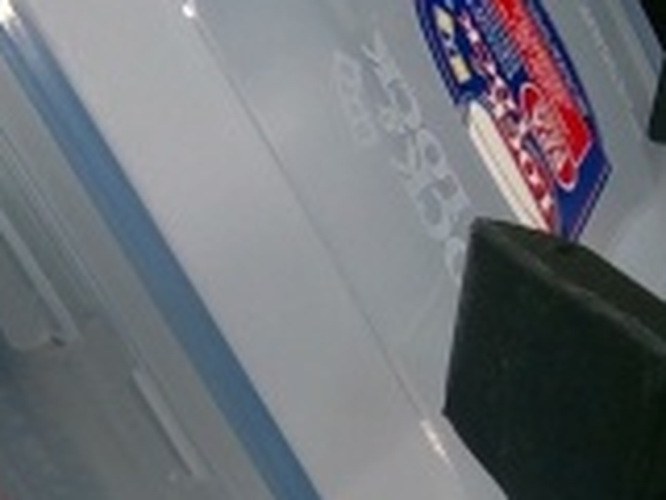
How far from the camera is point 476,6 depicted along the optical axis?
5.66 inches

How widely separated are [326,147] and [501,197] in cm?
3.8

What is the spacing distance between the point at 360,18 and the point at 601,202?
7.0 centimetres

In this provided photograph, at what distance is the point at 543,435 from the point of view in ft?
0.28

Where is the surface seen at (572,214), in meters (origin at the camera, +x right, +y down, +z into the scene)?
(0.036, -0.005, 0.151)

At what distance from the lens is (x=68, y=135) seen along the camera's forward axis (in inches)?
2.76

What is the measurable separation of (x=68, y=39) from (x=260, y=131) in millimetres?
22

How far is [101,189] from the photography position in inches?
2.80

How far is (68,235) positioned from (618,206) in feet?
0.41

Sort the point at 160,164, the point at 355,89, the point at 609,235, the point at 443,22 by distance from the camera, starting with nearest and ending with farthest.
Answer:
the point at 160,164 < the point at 355,89 < the point at 443,22 < the point at 609,235

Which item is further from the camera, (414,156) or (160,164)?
(414,156)

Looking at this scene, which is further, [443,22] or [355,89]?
[443,22]

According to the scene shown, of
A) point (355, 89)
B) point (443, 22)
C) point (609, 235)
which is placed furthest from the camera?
point (609, 235)

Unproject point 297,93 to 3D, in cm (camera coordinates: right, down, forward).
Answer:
(-0.4, -1.6, 9.7)

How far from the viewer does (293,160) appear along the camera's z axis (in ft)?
0.31

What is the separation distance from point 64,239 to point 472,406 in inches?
1.81

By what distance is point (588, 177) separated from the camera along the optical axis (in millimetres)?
164

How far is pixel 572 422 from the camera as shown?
0.08 m

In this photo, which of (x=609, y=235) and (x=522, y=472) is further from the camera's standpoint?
(x=609, y=235)

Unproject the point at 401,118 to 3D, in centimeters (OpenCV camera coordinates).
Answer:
(0.7, -1.5, 11.2)

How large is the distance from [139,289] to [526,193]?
0.253 ft

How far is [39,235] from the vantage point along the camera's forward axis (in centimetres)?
7.2

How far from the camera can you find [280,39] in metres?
0.10
